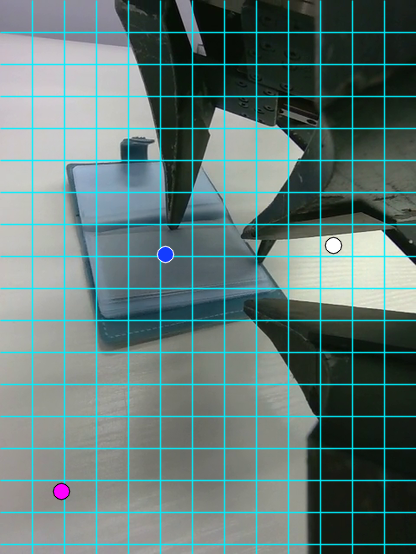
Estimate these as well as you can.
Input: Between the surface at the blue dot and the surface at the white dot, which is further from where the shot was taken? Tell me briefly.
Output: That's the surface at the white dot.
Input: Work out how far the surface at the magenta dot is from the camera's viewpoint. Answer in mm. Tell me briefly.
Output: Looks like 113 mm.
